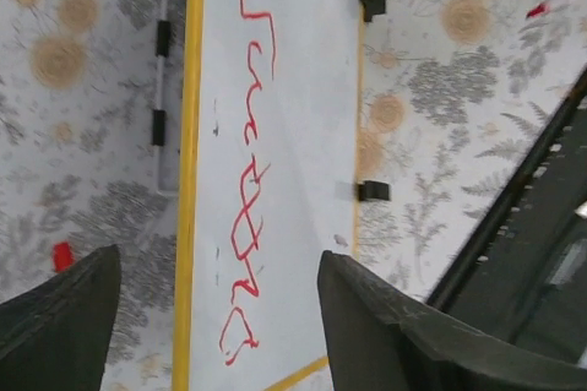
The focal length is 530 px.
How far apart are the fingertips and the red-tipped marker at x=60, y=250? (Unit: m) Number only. 0.255
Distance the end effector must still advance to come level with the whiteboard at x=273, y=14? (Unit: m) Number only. 0.163
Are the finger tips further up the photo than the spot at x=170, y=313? yes
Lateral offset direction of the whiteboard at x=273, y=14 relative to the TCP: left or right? right
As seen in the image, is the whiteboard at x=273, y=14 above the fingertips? yes
